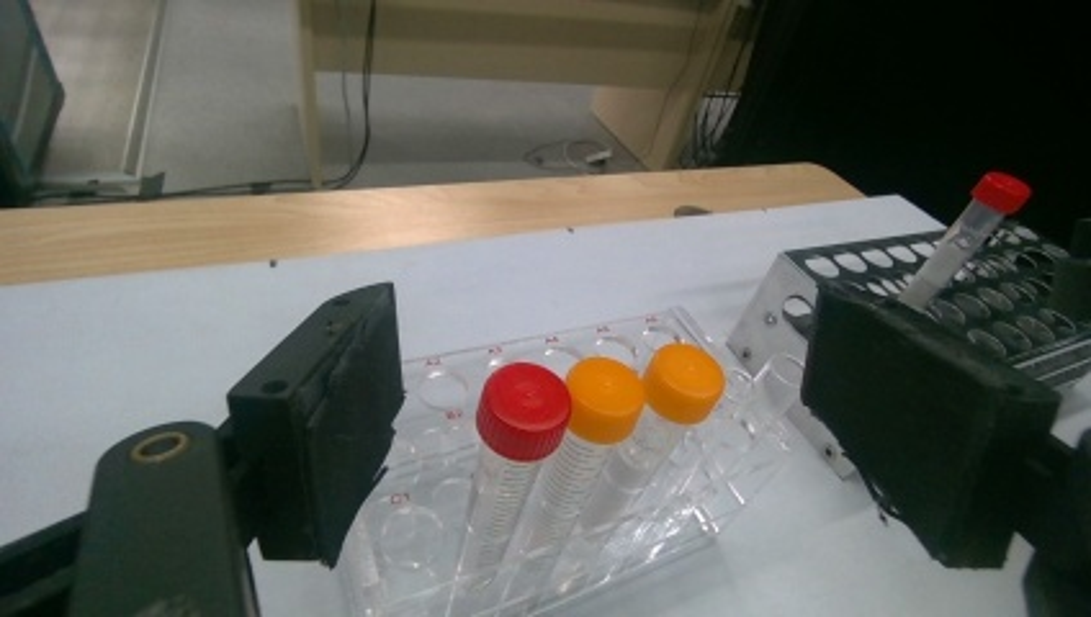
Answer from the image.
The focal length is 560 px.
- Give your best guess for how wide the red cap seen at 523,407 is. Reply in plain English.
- The physical width of the red cap seen at 523,407 comes out to 2.0 centimetres.
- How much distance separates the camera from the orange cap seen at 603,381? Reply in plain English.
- The camera depth at the orange cap seen at 603,381 is 14.0 centimetres.
